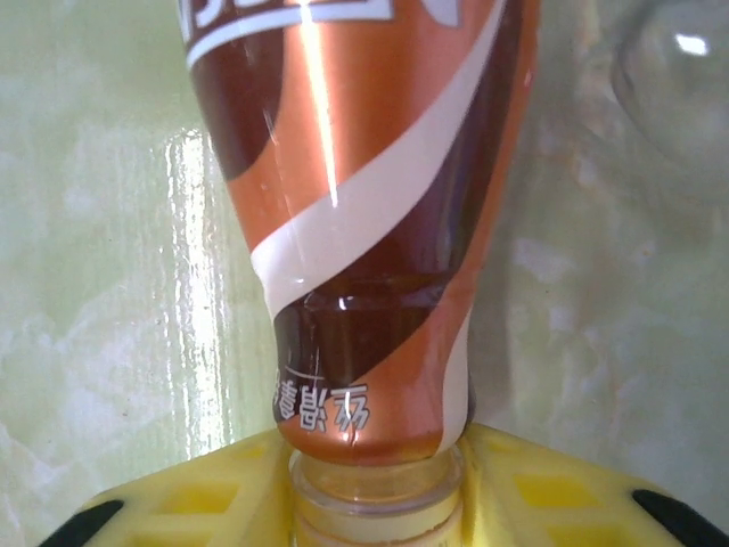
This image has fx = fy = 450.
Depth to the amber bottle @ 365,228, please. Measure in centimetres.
~6.1 cm
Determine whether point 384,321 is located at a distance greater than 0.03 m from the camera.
yep
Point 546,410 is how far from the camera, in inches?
~4.0 in
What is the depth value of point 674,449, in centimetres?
~10.0 cm
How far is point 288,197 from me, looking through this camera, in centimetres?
~6.2 cm
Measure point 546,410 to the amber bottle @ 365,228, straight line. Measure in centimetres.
~6.9 cm
